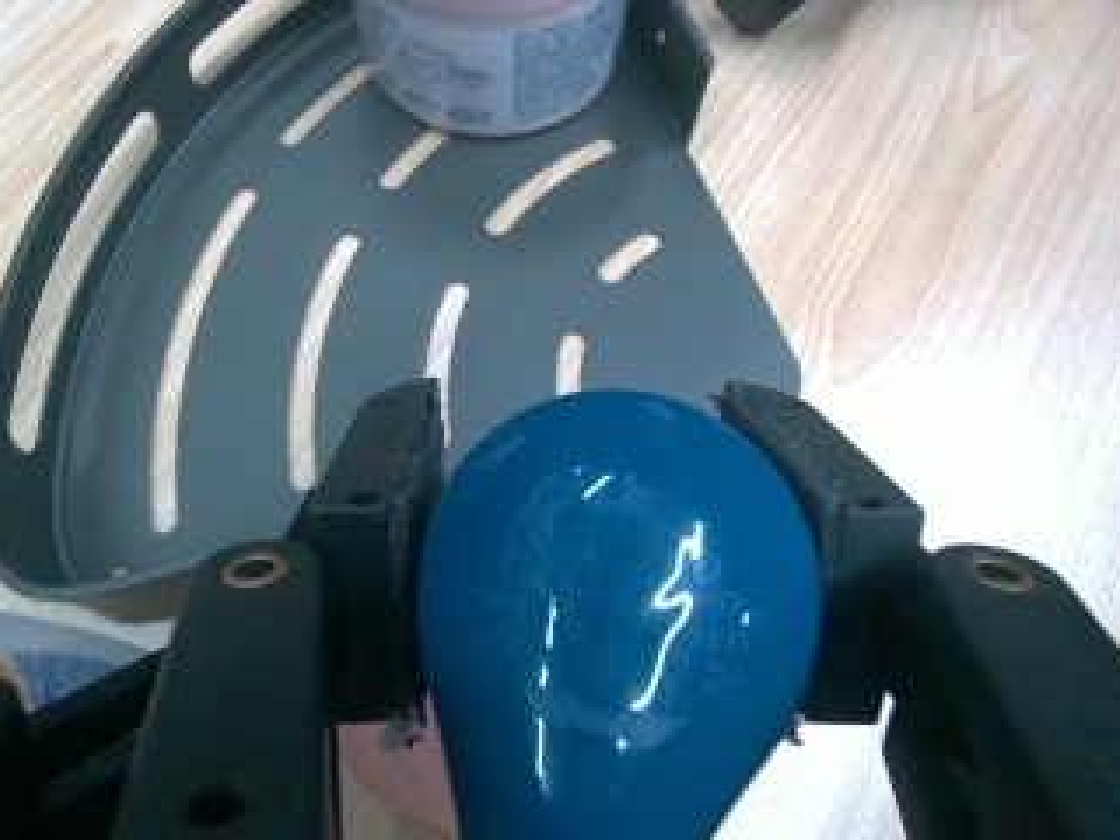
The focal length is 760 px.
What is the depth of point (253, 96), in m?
0.268
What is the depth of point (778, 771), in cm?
19.5
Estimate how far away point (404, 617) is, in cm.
8.1
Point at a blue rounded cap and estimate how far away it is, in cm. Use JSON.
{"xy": [621, 614], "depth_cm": 7.1}
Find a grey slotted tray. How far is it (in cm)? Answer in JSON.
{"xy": [204, 351], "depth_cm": 23.5}
